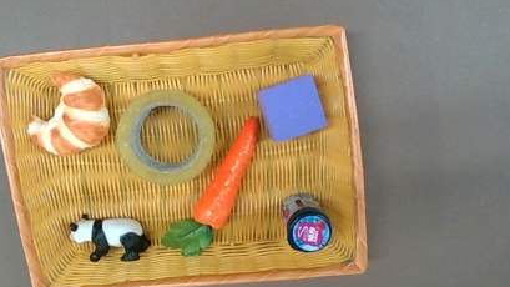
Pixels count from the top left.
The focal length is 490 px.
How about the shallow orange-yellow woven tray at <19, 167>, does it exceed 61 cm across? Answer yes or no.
No
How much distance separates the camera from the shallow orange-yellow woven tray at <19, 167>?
It's 22.0 in away.
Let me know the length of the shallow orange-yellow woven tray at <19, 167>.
I'd say 15.6 in.
